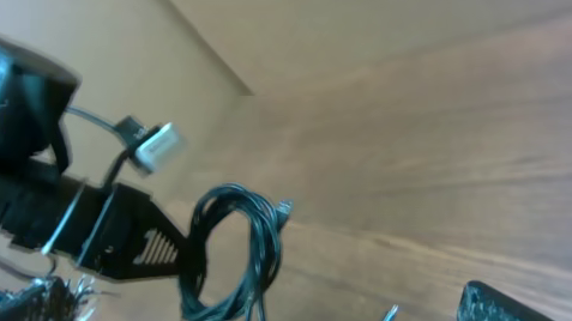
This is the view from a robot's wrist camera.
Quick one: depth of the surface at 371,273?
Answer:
47 centimeters
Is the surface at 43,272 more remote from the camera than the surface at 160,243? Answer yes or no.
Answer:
yes
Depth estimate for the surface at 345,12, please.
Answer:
73 centimeters
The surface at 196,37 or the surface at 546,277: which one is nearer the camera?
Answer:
the surface at 546,277
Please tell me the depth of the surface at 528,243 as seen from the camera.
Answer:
37 centimeters
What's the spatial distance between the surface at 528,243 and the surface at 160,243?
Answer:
34 centimeters
